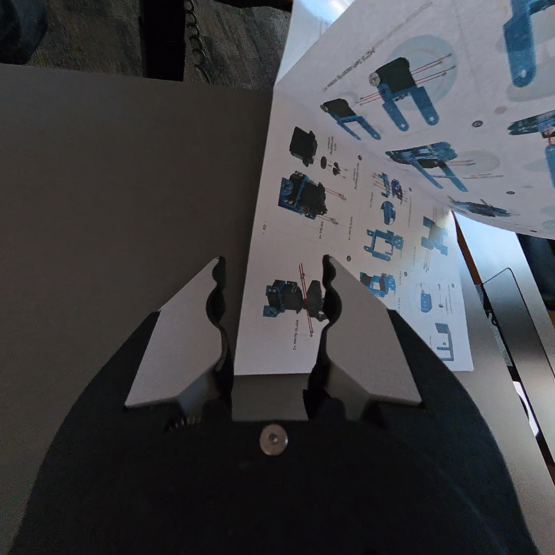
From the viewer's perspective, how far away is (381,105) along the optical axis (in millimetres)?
177

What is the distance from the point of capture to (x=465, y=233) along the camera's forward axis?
1.069ft

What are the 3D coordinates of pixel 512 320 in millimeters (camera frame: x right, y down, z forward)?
(337, 62, 334)

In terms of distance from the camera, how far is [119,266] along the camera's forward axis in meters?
0.145

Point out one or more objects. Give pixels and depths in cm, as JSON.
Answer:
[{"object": "flat page", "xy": [330, 240], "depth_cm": 21.5}, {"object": "lifted sheet", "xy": [480, 105], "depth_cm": 14.4}]

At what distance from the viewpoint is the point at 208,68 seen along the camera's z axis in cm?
113.3

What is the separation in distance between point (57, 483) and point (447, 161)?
0.291 metres

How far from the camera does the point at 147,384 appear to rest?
0.214 ft

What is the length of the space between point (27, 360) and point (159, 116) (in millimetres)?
176

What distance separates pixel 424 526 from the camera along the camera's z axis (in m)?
0.039

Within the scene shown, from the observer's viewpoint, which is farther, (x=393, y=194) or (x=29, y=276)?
(x=393, y=194)

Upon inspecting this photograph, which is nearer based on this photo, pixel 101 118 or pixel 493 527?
pixel 493 527

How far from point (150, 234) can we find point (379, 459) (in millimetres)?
165

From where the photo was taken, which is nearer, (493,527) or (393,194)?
(493,527)

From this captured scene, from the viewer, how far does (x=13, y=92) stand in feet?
0.458

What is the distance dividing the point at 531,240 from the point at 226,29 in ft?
6.333

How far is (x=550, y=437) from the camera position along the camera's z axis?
314 millimetres

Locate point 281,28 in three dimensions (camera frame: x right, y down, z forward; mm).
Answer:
(27, -1516, 1418)
